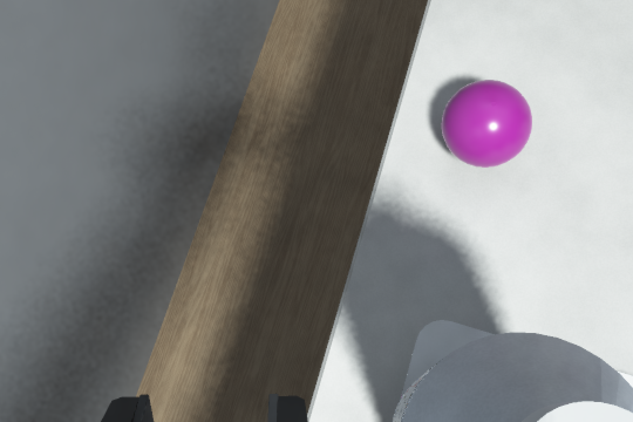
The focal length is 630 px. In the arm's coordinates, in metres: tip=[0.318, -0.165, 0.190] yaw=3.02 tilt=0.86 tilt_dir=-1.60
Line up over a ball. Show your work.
Ball: at (487, 123)
Spot straight below the gripper: (328, 411)
Error right in the picture: about 0.079 m
Error up in the picture: about 0.126 m
Picture right, in the arm's axes = (cos(yaw), sin(yaw)) = (cos(3.02), sin(3.02)) = (-0.993, 0.121)
Picture up, in the arm's axes = (-sin(yaw), cos(yaw)) = (-0.121, -0.993)
Move = error right * picture right + error up * picture up = 0.079 * (-0.993, 0.121) + 0.126 * (-0.121, -0.993) = (-0.094, -0.116) m
Target = tip + move = (0.318, -0.165) + (-0.094, -0.116) = (0.224, -0.281) m
Distance to move = sqrt((-0.094)^2 + (-0.116)^2) = 0.149 m
Lined up before the move (within 0.02 m)? 0.149 >= 0.02, so no
